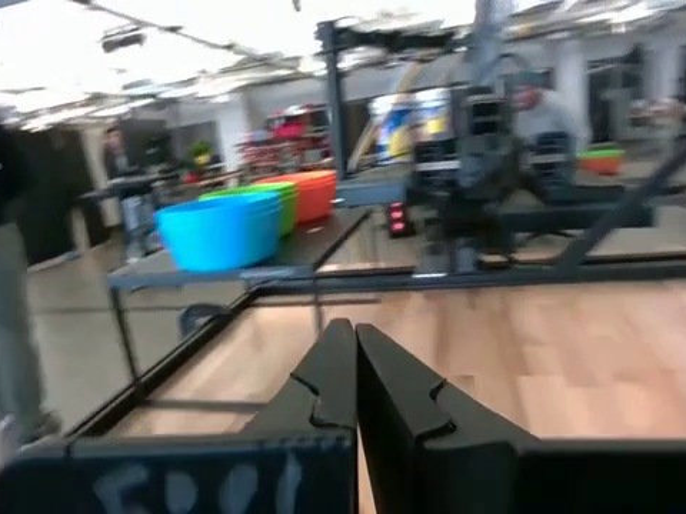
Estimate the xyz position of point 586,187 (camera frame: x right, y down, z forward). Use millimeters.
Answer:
(458, -130, 897)

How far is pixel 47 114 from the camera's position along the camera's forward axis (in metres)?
4.230

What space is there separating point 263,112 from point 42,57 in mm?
2063

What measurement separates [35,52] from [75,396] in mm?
3555

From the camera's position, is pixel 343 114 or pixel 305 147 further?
pixel 305 147

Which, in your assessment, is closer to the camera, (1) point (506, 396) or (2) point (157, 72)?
(1) point (506, 396)

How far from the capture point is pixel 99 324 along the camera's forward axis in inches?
111.28

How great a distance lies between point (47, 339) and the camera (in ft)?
8.928

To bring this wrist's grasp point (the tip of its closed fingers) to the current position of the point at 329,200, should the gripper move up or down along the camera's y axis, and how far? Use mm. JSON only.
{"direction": "up", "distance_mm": 99}

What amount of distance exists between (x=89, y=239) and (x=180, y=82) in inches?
72.96

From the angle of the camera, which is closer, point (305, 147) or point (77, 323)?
point (77, 323)

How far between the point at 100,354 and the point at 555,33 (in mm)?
4039

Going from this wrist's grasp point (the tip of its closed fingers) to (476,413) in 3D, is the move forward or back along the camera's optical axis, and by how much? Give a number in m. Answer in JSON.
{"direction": "back", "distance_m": 0.044}

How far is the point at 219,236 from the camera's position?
41.4cm

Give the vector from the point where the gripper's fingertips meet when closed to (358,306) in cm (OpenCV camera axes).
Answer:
(1.5, 4.5, 50.6)

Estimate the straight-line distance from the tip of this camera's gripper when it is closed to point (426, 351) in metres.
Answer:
0.386

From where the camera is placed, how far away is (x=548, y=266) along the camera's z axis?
27.20 inches

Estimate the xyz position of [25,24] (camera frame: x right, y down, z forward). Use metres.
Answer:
(-2.843, -2.077, 3.954)

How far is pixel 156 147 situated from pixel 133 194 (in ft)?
1.536

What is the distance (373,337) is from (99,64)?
495.3 centimetres

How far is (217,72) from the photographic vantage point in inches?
168.37

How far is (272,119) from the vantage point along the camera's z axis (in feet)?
14.509

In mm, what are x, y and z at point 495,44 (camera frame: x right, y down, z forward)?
(276, -387, 860)

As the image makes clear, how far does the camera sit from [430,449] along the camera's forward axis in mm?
58

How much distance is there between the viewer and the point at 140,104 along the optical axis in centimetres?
426.0

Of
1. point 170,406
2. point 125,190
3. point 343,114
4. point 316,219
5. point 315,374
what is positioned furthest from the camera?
point 125,190

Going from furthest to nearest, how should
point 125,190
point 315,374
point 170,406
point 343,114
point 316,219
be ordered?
point 125,190 > point 343,114 > point 316,219 > point 170,406 > point 315,374
